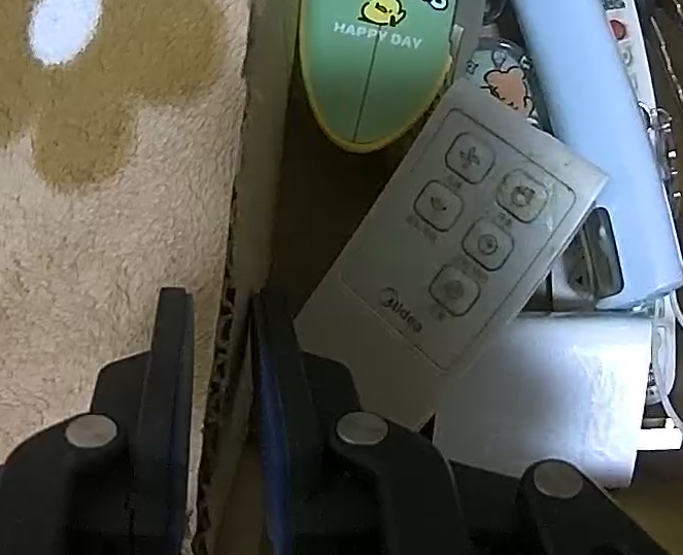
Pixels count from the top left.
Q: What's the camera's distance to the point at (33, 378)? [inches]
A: 7.7 inches
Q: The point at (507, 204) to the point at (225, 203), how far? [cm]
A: 9.3 centimetres
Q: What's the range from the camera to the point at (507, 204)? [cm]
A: 15.4 centimetres
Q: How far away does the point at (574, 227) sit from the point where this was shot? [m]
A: 0.149 metres
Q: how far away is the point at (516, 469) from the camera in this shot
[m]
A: 0.173 metres
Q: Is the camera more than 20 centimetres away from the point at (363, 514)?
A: nope
